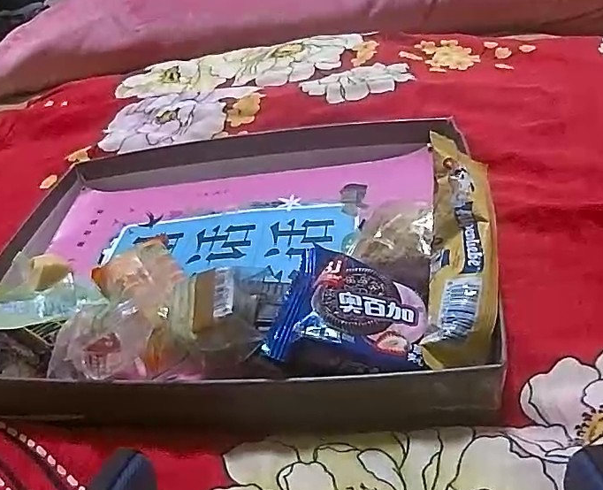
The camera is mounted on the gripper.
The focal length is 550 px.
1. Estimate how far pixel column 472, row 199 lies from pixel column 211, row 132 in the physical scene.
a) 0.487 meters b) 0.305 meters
b
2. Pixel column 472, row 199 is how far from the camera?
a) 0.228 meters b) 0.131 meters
a
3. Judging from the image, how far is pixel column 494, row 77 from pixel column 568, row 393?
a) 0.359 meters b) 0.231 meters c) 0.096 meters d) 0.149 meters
a
